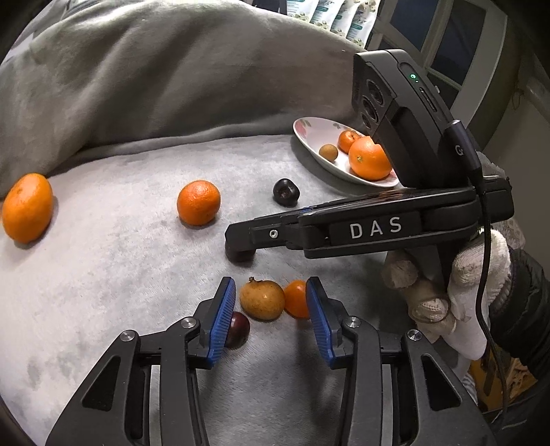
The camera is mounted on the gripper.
Prompt: How far back from the lens is the spot at pixel (272, 328)? I need it in cm.
Response: 13.0 cm.

Prompt: I want the depth gap: how far behind the spot at pixel (443, 240) is the spot at pixel (290, 133)? I need it in cm.
Response: 26.6 cm.

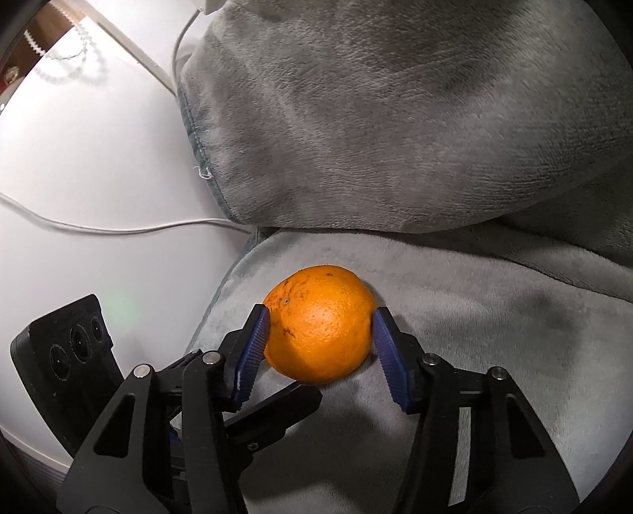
Prompt: How far back from the lens is the spot at pixel (499, 201)? I need it in cm.
Response: 7.2 cm.

Prompt: I want the depth gap: how far behind the spot at pixel (235, 380) is the spot at pixel (248, 206)? I need it in cm.
Response: 12.4 cm.

